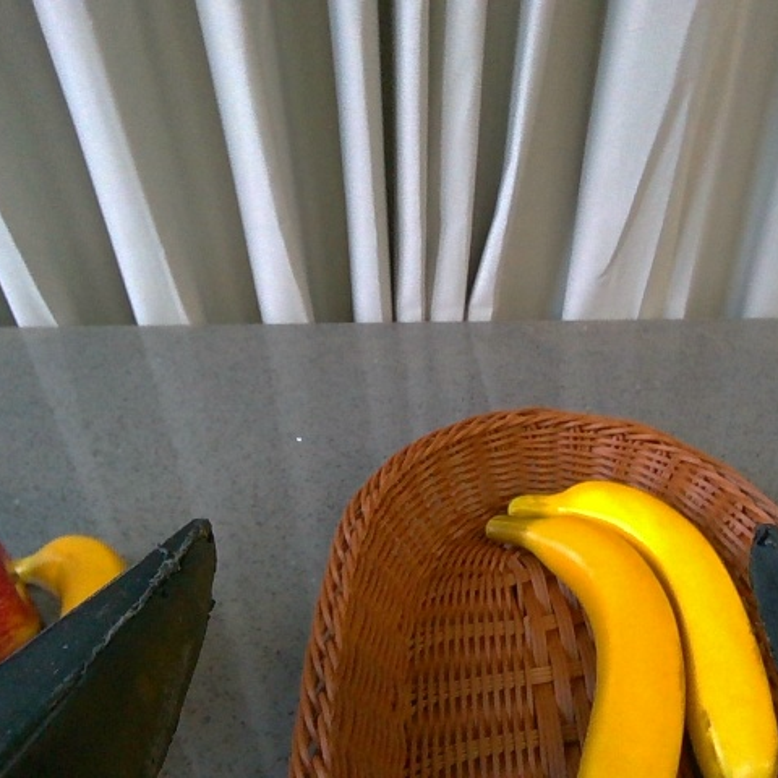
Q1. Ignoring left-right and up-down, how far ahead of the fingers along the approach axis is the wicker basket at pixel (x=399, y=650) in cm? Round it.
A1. Something like 14 cm.

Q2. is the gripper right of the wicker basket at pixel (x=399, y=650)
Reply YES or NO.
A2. YES

